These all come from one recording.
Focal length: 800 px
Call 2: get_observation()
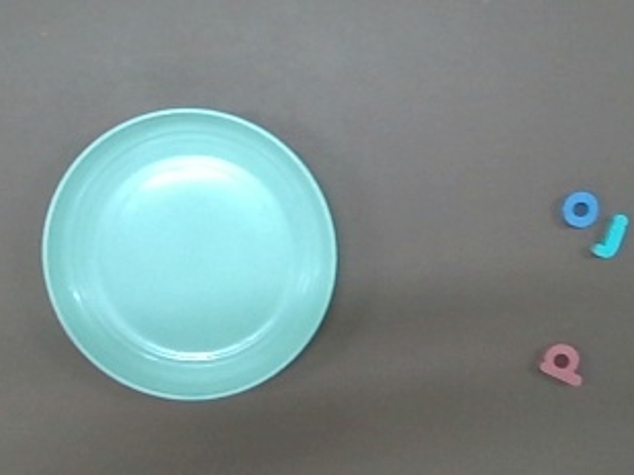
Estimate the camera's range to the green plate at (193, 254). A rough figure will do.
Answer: 22 inches
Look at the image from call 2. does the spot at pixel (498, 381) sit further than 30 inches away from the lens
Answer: no
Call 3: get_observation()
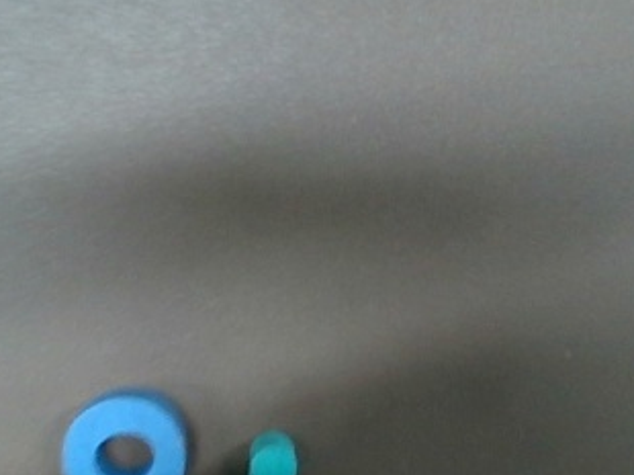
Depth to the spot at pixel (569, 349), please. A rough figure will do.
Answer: 7 inches
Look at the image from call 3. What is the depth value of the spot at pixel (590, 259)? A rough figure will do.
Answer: 7 inches
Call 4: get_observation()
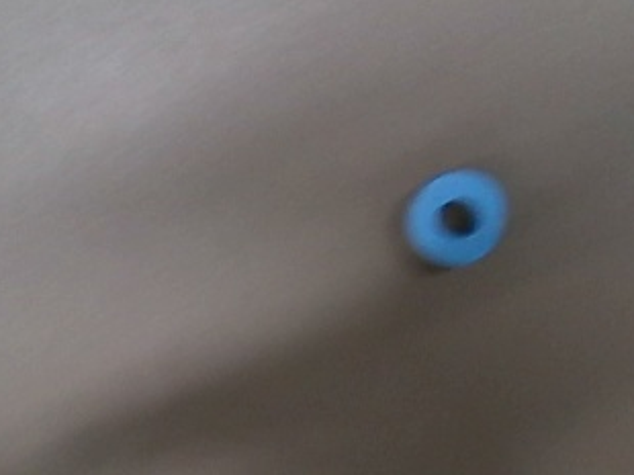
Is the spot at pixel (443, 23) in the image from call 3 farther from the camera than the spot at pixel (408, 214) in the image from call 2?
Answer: no
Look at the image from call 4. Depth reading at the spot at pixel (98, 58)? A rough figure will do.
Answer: 8 inches
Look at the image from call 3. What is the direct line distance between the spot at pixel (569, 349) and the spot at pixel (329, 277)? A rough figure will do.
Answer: 2 inches
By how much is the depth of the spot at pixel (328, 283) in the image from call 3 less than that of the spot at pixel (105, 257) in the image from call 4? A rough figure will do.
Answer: 2 inches
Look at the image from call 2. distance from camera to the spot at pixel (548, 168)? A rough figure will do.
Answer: 22 inches
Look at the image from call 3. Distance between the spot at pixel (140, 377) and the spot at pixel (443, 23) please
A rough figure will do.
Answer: 4 inches
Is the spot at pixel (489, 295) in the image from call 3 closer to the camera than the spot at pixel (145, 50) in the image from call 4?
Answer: yes
